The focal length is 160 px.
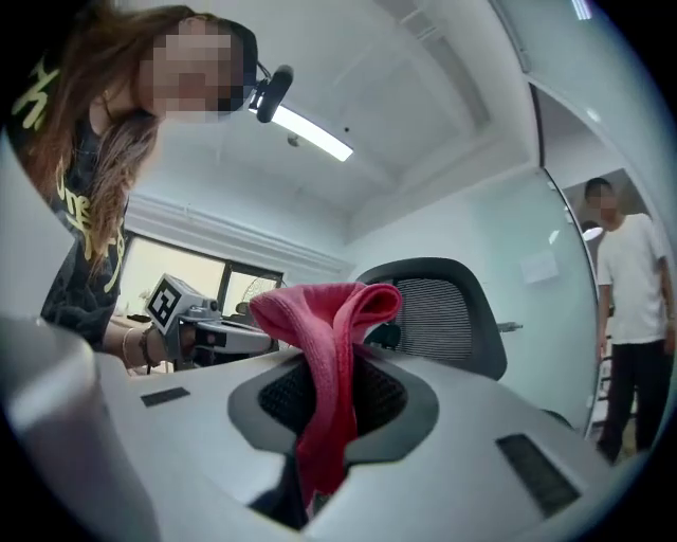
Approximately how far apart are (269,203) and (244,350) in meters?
2.818

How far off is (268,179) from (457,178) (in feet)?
9.702

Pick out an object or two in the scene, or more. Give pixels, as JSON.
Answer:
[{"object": "cloth", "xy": [323, 361]}]

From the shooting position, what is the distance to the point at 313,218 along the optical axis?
9.727 feet

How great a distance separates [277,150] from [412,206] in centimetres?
221.7

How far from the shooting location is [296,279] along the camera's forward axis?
276.7 centimetres

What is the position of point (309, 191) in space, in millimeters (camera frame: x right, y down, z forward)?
(-566, -1446, 2854)

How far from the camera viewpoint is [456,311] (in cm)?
20.5

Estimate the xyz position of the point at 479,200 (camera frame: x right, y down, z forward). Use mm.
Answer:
(1488, -697, 1283)

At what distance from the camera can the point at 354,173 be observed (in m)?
2.469

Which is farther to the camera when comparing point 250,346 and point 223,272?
point 223,272

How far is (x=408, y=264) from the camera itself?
0.851ft

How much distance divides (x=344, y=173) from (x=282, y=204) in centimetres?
120.3

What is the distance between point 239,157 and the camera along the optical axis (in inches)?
82.40

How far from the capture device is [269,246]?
2216mm

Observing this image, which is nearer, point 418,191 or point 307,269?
point 418,191

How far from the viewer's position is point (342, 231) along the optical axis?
3299 mm

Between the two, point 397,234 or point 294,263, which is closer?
point 397,234
